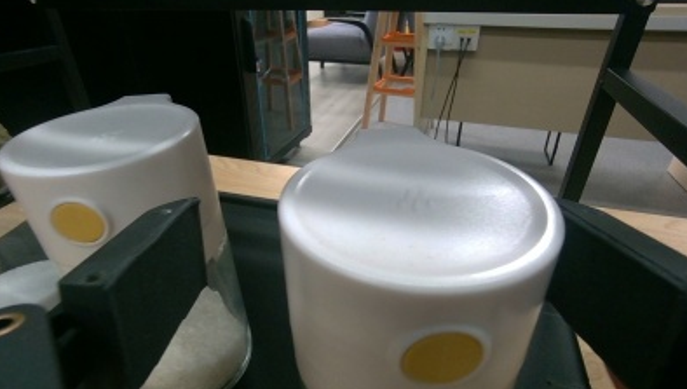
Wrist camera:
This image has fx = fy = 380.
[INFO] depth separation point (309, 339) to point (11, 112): 0.763 meters.
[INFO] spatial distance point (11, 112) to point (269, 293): 0.970 meters.
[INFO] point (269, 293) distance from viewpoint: 0.232 meters.
